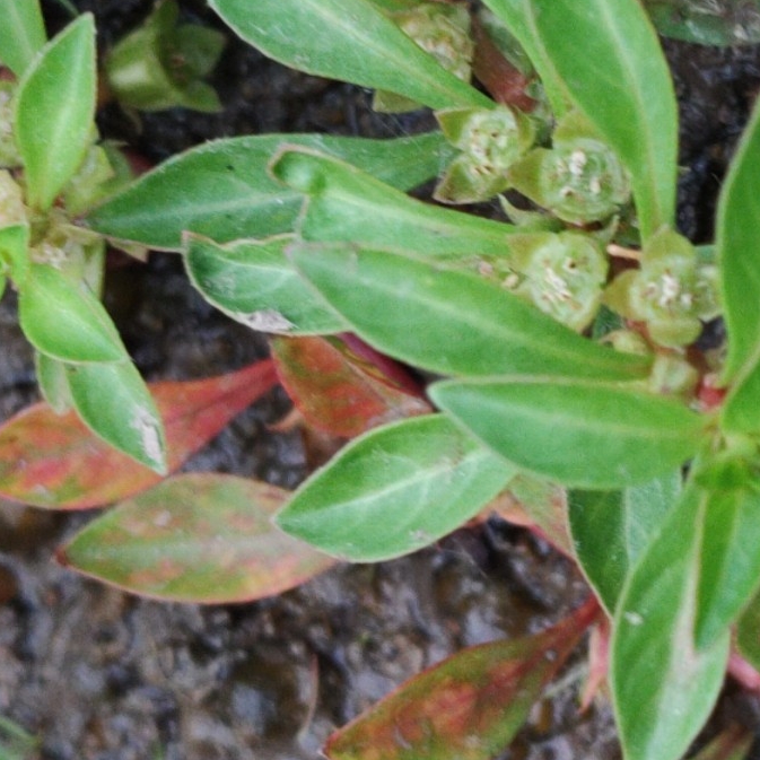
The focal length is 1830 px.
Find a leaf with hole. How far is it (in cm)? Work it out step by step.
Location: (250, 186)
Edge pixels: (87, 221), (447, 146)
Size in the image = √((447 - 87)² + (221 - 146)²) = 368 px
Real size ≈ 2.5 cm
Distance = focal length · real size / size in the image = 1830 · 2.5 / 368 = 12.4 cm
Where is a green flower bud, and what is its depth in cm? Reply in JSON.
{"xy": [574, 180], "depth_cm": 11.5}
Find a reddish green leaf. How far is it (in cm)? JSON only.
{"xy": [93, 463], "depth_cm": 14.6}
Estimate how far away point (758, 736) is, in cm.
14.7
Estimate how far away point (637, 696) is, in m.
0.11
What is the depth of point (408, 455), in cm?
11.8
